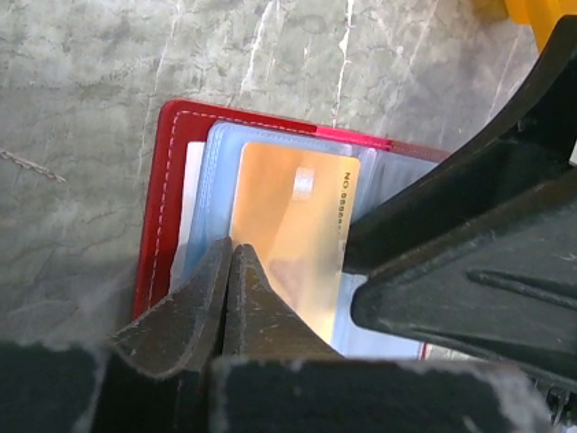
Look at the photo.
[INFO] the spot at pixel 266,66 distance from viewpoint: 6.2 inches
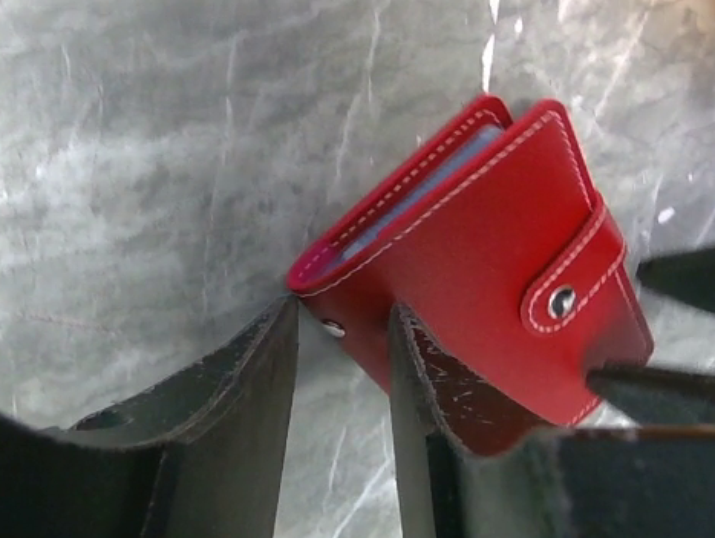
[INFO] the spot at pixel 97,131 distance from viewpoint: 4.7 inches
